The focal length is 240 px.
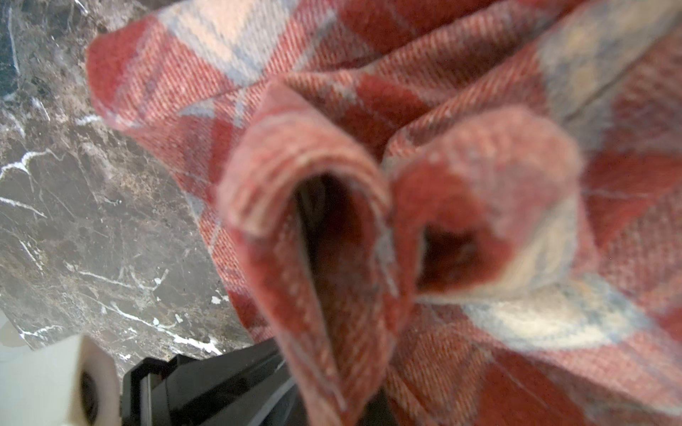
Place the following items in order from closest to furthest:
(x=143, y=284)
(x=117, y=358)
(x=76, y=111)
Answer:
(x=76, y=111) → (x=143, y=284) → (x=117, y=358)

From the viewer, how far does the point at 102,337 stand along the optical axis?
0.300 m

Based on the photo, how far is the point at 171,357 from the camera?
0.849 ft

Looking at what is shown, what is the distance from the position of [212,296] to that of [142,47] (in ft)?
0.546

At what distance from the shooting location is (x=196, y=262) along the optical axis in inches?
7.32

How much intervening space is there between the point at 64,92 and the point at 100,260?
146 millimetres

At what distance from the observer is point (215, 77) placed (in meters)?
0.087

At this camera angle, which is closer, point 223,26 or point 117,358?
point 223,26

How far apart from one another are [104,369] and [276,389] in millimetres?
75

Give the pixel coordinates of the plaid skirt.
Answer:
(313, 155)

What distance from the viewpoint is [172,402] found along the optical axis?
4.90 inches

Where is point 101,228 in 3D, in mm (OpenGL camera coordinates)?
(-215, -14, -213)

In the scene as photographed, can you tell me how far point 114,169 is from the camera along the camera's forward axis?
17.8cm

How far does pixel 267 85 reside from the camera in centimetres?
8.6

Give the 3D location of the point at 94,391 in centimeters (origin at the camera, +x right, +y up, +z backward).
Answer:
(-8.8, -6.0, -8.4)

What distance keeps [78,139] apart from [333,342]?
0.242m

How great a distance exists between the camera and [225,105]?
0.298 ft

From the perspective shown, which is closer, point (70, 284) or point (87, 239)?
point (87, 239)
